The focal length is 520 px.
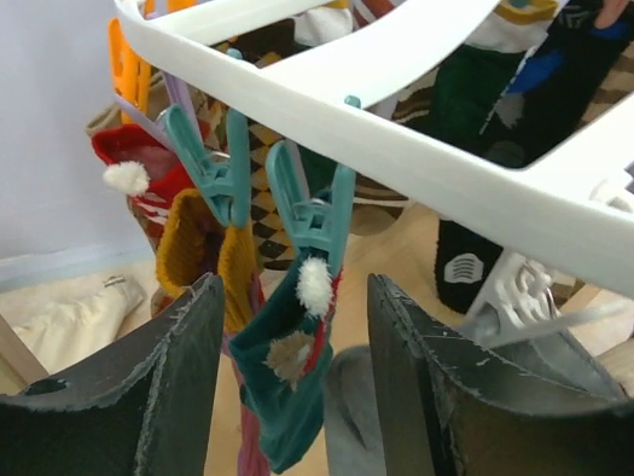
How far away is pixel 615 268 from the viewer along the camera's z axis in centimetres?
11.0

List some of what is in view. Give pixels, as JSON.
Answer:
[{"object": "white hanger", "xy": [451, 178]}, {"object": "teal clip", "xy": [312, 214]}]

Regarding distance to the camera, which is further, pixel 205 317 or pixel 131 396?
pixel 205 317

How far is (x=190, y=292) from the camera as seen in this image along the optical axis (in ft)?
0.412

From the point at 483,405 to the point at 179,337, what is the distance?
0.184 ft

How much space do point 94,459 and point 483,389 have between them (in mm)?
50

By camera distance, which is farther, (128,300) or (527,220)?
(128,300)

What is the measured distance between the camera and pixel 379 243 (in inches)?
27.02

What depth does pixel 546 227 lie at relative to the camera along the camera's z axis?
0.116m

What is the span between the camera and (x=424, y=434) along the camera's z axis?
0.287ft

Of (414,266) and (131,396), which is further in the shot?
(414,266)

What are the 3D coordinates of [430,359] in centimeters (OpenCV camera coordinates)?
(1.9, 2.0, 8.8)

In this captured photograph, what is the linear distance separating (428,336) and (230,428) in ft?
1.578

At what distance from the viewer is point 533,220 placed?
11.8 cm

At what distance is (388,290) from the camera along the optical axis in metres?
0.129

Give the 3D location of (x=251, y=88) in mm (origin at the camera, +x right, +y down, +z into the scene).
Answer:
(-20, -47, 161)

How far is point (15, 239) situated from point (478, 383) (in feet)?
2.116

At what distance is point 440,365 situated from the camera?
0.280ft
